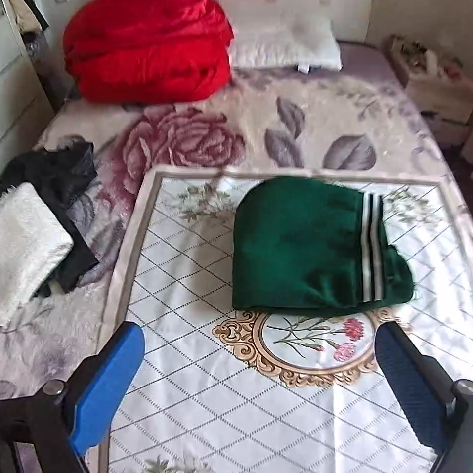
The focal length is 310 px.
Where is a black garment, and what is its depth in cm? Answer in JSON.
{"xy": [58, 179], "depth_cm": 66.4}
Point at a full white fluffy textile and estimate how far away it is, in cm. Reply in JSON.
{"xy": [19, 248], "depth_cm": 52.8}
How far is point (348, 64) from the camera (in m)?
1.152
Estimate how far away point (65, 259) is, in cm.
60.0
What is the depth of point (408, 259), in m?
0.625
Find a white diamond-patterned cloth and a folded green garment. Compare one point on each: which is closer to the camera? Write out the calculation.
White diamond-patterned cloth: at (256, 397), depth ~ 47.5 cm
Folded green garment: at (305, 248), depth ~ 57.8 cm
Compare the depths: 47.5 < 57.8
Answer: white diamond-patterned cloth
